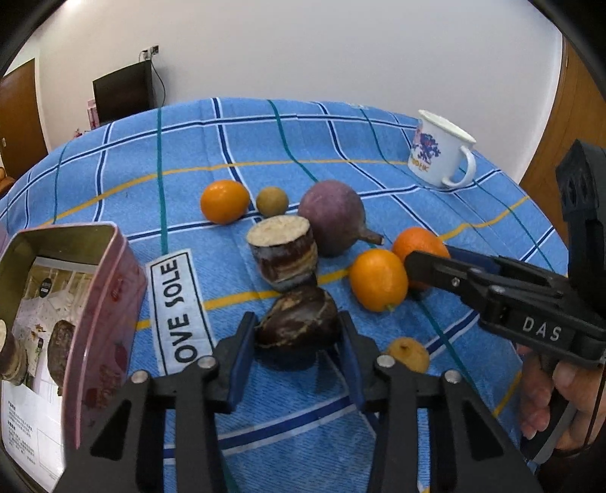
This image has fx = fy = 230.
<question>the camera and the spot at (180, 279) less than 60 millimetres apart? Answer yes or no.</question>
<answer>no</answer>
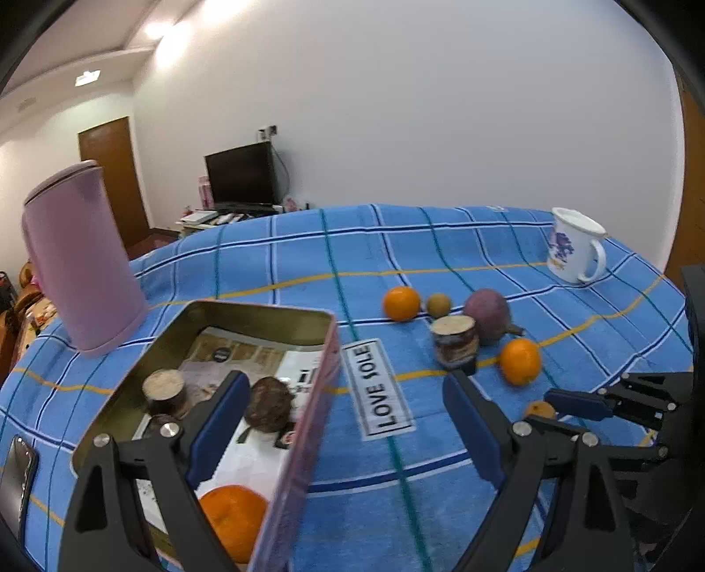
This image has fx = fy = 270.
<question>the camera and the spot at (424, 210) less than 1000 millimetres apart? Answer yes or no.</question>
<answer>yes</answer>
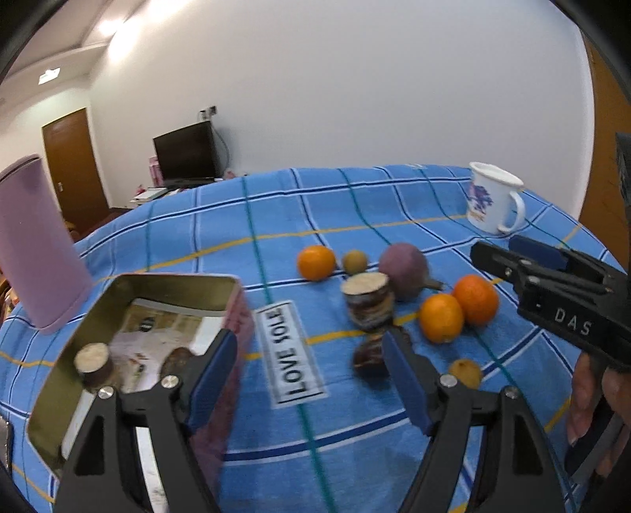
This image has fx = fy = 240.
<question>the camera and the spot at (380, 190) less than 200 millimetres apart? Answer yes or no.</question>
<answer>no</answer>
